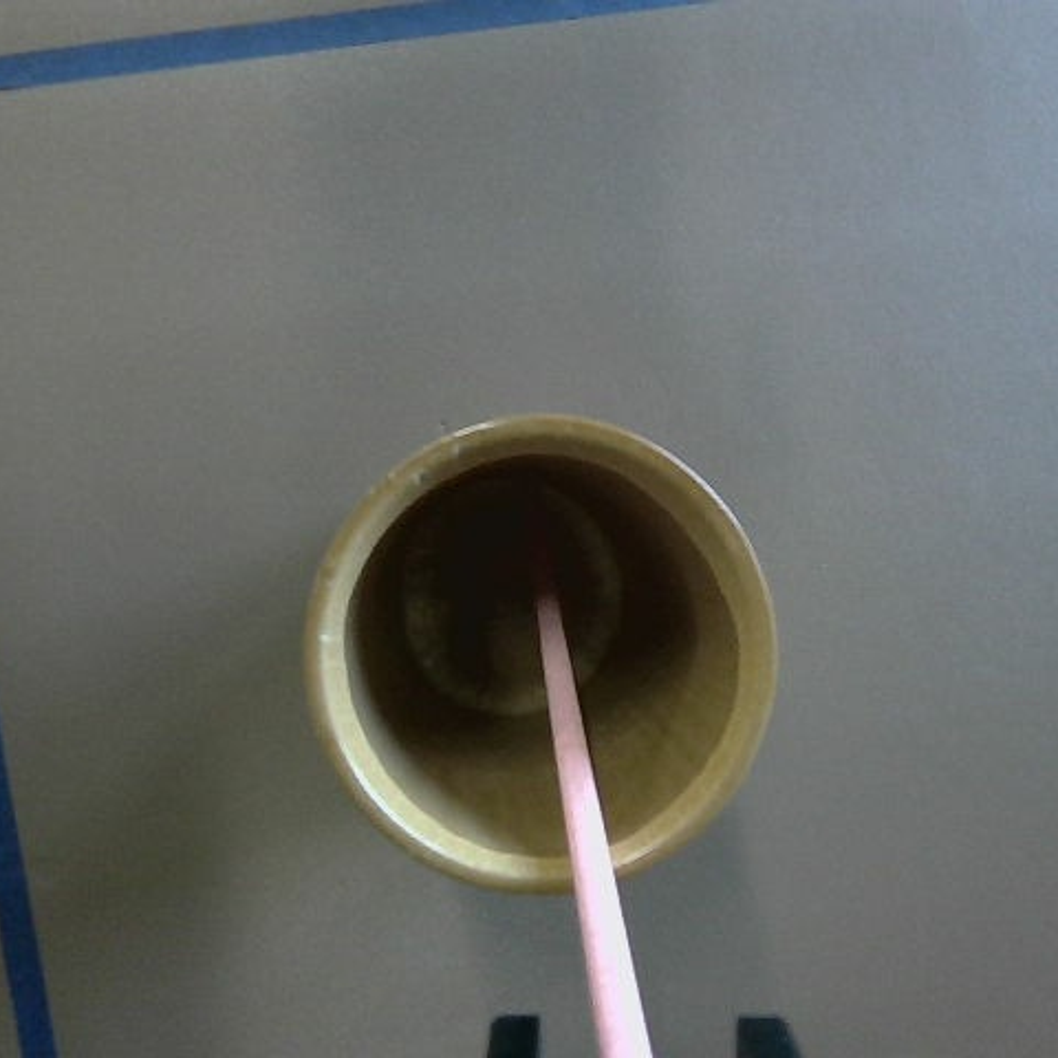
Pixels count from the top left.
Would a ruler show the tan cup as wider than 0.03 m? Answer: Yes
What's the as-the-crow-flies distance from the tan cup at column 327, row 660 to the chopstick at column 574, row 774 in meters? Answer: Roughly 0.05 m in a straight line.
